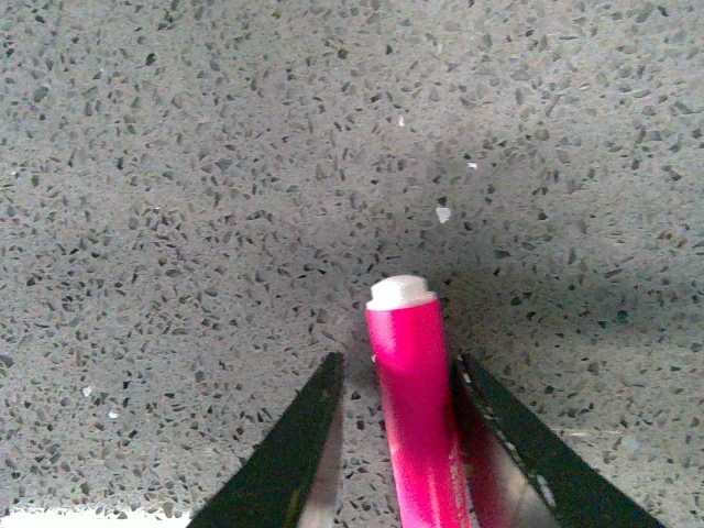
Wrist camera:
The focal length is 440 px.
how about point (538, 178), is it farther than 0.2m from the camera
no

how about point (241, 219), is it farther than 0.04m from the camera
yes

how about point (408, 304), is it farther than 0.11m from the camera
no

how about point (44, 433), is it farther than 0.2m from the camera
no

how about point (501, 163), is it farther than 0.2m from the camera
no

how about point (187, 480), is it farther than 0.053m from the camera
yes

